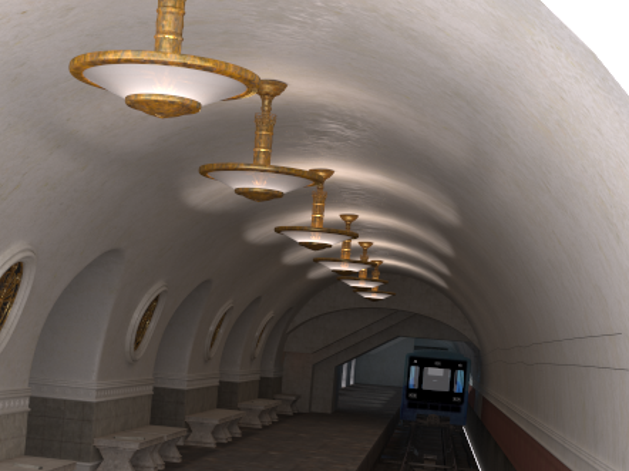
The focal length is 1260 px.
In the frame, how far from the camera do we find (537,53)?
6041 mm

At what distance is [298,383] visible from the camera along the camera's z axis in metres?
35.8

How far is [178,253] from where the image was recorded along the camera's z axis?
56.5 feet

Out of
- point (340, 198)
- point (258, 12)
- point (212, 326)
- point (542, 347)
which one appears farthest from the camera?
point (212, 326)

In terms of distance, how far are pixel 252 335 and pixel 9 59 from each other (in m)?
20.5

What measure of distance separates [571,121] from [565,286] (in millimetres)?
4131

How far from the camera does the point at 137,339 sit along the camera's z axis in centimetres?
1753

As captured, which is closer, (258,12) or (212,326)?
(258,12)

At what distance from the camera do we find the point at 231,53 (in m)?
9.34

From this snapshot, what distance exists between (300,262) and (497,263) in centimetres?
1113

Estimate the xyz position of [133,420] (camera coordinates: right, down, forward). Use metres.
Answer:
(-2.62, 2.67, 17.97)

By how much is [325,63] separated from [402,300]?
2508 cm

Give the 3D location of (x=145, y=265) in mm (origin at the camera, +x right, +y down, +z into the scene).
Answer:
(-2165, 379, 16148)

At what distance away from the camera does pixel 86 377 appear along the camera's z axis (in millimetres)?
15884

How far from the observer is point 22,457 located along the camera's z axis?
12850mm

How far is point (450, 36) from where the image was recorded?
6985 mm

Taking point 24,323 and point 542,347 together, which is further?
point 542,347

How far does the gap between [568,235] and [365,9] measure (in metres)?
2.46

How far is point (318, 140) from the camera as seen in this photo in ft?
42.6

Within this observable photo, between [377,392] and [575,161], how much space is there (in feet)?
172

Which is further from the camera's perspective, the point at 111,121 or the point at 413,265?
the point at 413,265

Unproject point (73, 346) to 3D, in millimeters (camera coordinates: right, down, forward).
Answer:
(-3079, 1408, 15910)

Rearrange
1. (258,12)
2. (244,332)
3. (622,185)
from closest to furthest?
(622,185) → (258,12) → (244,332)
